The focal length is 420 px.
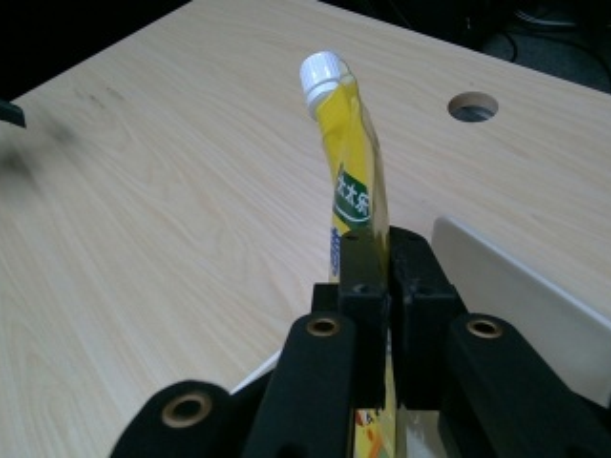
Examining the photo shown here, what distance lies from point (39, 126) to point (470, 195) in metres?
0.56

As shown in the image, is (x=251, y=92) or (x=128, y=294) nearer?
(x=128, y=294)

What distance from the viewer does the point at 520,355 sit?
58 millimetres

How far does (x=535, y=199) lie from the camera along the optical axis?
326mm

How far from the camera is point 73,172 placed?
0.50 m

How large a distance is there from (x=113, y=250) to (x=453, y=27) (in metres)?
1.42

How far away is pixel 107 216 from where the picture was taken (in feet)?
1.44

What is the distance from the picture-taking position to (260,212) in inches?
15.27

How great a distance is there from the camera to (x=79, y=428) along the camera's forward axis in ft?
1.01

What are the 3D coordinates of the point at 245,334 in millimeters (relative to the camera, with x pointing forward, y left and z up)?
(317, 45, -80)

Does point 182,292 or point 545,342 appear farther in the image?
point 182,292

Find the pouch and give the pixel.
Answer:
[348, 166]

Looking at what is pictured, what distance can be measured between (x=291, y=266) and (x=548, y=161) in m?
0.24

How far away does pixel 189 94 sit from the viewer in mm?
540

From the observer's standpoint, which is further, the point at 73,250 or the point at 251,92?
the point at 251,92

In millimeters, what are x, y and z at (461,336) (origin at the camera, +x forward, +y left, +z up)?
(64, -25, -17)

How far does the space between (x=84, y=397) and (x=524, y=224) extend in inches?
14.18

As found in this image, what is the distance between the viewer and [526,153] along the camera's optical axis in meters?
0.35
